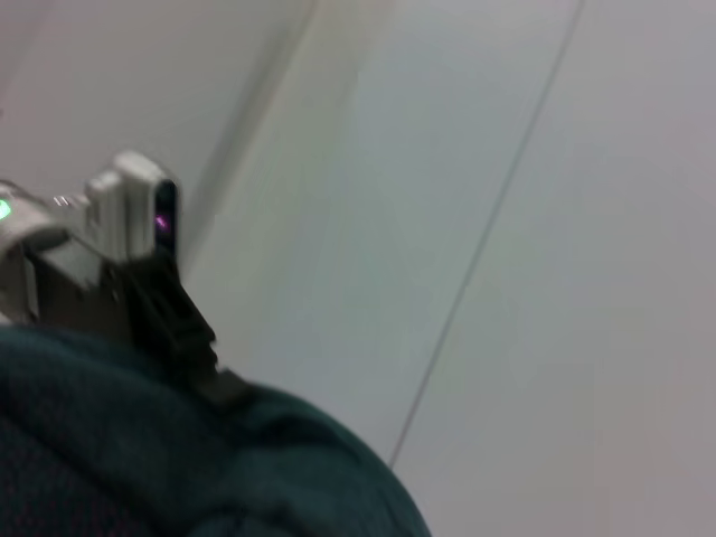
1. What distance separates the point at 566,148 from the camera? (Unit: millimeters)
631 millimeters from the camera.
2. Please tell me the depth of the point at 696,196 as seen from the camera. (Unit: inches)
Somewhere near 20.2 inches.
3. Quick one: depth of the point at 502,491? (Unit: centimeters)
It's about 54.7 centimeters away.
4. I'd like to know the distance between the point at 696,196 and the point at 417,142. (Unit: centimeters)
Somewhere around 36.8 centimeters.
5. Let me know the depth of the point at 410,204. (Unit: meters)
That's 0.780 meters.
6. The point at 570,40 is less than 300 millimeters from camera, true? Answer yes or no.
No
